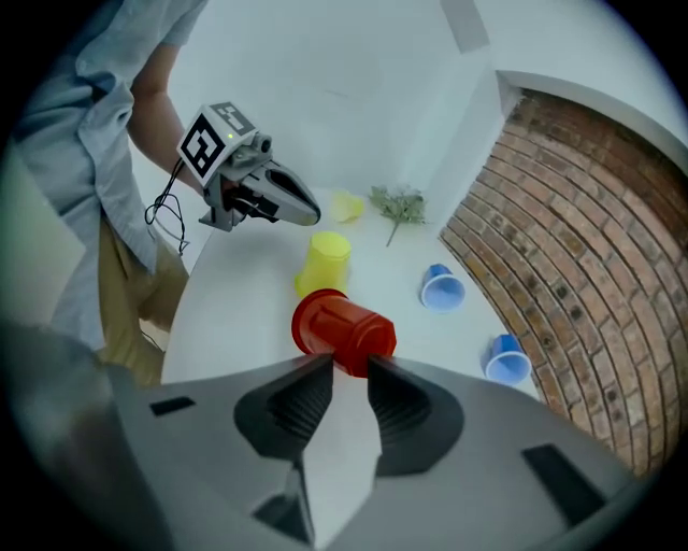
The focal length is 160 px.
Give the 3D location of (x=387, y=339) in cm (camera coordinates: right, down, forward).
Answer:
(2.9, 4.9, 11.5)

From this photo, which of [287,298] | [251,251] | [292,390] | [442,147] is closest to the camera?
[292,390]

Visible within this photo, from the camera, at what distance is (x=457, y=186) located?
538 millimetres

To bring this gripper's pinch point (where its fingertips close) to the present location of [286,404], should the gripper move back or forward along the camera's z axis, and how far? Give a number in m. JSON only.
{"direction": "back", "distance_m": 0.045}

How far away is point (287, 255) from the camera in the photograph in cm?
25.6

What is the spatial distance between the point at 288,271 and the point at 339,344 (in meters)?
0.16

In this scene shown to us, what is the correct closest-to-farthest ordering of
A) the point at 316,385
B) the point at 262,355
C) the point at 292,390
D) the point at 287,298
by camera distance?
the point at 292,390 < the point at 316,385 < the point at 262,355 < the point at 287,298

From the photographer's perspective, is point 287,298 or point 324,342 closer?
point 324,342

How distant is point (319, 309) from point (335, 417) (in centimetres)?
11.1

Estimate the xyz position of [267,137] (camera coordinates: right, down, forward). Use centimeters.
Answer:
(-10.5, -17.5, 15.7)

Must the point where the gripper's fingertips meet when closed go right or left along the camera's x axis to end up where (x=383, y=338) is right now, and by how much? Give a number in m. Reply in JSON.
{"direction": "right", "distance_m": 0.032}

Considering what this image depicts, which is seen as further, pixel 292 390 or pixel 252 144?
pixel 252 144

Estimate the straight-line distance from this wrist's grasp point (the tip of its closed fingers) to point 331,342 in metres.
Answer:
0.01

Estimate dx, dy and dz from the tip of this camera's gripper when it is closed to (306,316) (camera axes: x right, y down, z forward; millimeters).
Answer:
(-29, -16, 28)

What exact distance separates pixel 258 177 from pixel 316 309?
0.17 metres

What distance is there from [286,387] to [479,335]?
13.53 inches

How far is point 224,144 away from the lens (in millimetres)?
108

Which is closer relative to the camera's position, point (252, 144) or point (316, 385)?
point (316, 385)

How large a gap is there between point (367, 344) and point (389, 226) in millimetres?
389

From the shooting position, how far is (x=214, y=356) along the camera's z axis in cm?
12.9

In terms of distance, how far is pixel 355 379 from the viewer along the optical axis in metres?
0.16

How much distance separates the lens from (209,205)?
0.16 metres

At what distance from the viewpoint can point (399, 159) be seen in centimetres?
56.2

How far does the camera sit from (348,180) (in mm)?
588

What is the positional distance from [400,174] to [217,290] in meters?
0.73

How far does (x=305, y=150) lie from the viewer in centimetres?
47.0

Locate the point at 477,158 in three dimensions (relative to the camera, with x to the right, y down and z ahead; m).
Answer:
(0.504, -0.451, 0.450)
